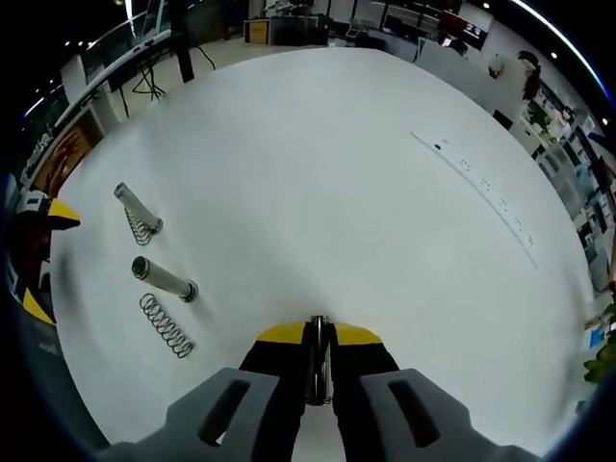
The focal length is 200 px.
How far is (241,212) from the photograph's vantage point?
0.511 ft

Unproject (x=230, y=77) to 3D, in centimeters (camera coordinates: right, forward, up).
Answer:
(-17.0, 29.0, 31.6)

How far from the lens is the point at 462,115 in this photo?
33.6cm

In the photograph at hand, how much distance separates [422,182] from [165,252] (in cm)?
25.5

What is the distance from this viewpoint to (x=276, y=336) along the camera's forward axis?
3.43 inches

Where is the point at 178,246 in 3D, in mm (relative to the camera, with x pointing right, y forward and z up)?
(-110, 137, -9)

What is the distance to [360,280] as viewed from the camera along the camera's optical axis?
14.0 cm

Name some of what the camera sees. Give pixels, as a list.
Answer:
- metal pin (318, 370)

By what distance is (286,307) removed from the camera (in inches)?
5.02

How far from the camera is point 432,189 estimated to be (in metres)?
0.191

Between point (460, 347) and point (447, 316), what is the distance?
34mm

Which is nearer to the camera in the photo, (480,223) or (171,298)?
(171,298)

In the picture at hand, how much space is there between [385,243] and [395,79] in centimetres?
45.8

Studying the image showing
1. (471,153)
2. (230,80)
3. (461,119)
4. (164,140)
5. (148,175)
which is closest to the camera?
(148,175)

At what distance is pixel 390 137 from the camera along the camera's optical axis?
22.4 cm

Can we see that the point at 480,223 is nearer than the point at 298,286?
No

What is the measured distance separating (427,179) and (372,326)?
167 mm

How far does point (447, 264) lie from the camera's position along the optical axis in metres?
0.152
